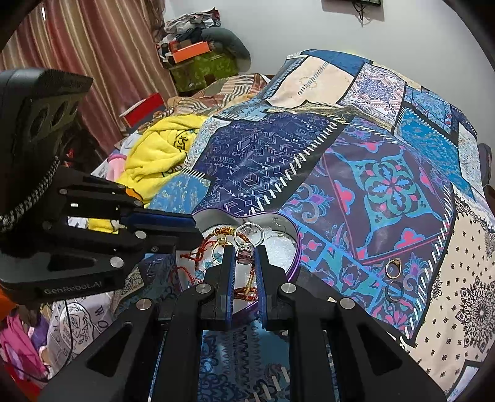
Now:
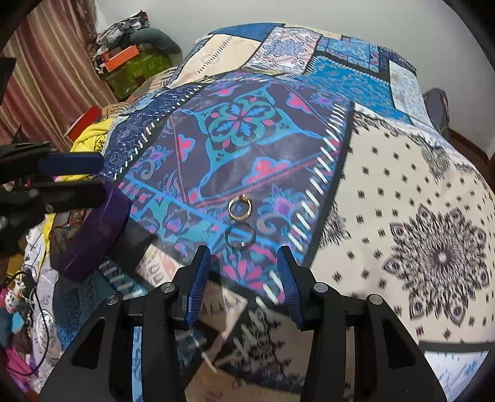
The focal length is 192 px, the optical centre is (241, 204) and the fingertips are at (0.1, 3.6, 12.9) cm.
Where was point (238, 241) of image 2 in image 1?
[393, 296]
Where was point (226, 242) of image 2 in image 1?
[385, 297]
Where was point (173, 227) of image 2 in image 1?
[348, 282]
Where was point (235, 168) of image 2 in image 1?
[390, 233]
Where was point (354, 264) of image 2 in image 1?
[442, 313]
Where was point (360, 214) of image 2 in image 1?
[449, 280]
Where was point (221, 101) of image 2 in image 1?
[370, 157]
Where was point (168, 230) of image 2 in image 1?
[345, 284]
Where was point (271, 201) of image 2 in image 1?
[409, 265]
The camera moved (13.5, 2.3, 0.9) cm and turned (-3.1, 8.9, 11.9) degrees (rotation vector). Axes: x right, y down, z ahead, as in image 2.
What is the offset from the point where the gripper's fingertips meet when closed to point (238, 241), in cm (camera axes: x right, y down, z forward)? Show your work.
Same point in image 1: (393, 296)
Lens distortion: too large to triangulate
Estimated depth: about 13.4 cm
Right of the camera = (x - centre x) * depth / focal length = (238 - 241) * 13.4 / 192 = -0.2 cm
Down from the camera = (y - centre y) * depth / focal length = (241 - 204) * 13.4 / 192 = 2.6 cm
Offset = (right, down, depth) - fingertips = (-0.2, 2.6, 13.4) - (0.1, 3.6, 12.9) = (-0.3, -1.0, 0.5) cm
Would the fingertips close on that exact spot? maybe
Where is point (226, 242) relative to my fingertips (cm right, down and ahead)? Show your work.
Same point in image 1: (385, 297)
Lens distortion: too large to triangulate
Estimated depth: about 13.5 cm
Right of the camera = (x - centre x) * depth / focal length = (226 - 241) * 13.5 / 192 = -1.1 cm
Down from the camera = (y - centre y) * depth / focal length = (242 - 204) * 13.5 / 192 = 2.7 cm
Offset = (right, down, depth) - fingertips = (-1.1, 2.7, 13.5) - (0.1, 3.6, 12.9) = (-1.2, -0.9, 0.6) cm
Would the fingertips close on that exact spot? maybe
